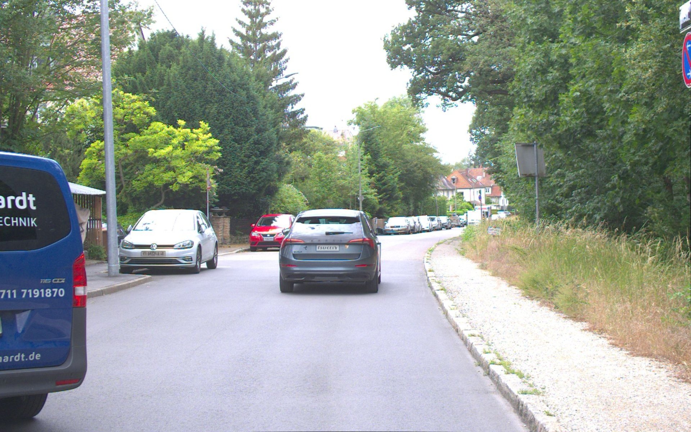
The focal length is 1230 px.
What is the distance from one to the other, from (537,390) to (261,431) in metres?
2.27

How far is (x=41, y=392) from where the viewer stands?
7.42m

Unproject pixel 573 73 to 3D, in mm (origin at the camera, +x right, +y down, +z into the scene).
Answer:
(5029, -2981, 26890)

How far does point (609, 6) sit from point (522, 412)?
1130cm

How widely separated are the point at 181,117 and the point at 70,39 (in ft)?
73.7

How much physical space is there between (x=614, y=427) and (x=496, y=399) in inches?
83.0

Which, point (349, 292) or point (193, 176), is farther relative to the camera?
point (193, 176)

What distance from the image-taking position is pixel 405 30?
72.9 m

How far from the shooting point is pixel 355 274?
67.0ft

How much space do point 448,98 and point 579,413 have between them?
210ft

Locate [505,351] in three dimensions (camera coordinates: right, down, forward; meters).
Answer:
(1.59, 1.37, 12.13)

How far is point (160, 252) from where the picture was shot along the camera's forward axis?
2703 cm

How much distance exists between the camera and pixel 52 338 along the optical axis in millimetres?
7532

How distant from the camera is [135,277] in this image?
24760mm

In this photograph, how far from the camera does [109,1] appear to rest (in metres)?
26.9

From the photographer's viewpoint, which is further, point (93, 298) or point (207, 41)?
point (207, 41)

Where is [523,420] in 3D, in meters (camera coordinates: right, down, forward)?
(1.30, 1.50, 8.90)

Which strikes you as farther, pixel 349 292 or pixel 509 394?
pixel 349 292

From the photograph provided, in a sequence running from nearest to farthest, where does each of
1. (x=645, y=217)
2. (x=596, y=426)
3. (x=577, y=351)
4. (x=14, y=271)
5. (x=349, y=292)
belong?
1. (x=14, y=271)
2. (x=596, y=426)
3. (x=577, y=351)
4. (x=349, y=292)
5. (x=645, y=217)

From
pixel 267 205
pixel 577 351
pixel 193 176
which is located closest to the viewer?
pixel 577 351

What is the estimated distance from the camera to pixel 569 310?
1494 cm

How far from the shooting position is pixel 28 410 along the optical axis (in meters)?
8.50

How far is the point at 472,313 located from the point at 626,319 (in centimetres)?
383
